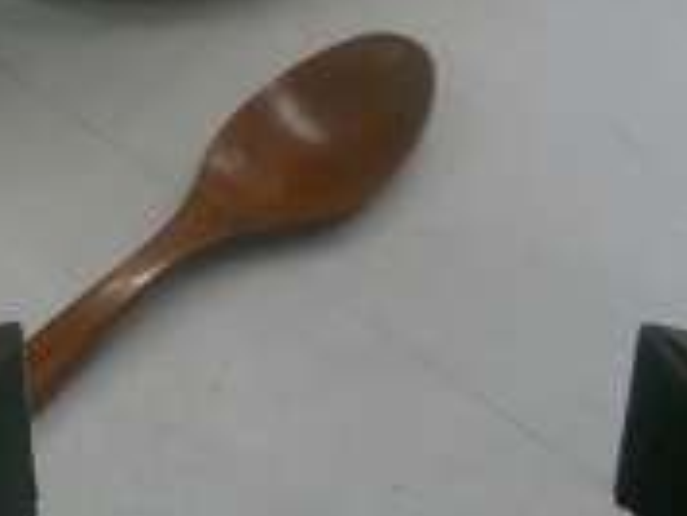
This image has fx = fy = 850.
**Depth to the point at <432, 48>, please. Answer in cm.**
Roughly 23.9 centimetres

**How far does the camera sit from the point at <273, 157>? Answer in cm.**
Roughly 19.4 centimetres

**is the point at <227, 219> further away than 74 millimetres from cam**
Yes

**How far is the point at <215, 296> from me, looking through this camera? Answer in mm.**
Roughly 183 millimetres

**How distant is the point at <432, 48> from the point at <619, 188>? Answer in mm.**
Roughly 65 millimetres

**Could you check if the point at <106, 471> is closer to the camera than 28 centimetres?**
Yes

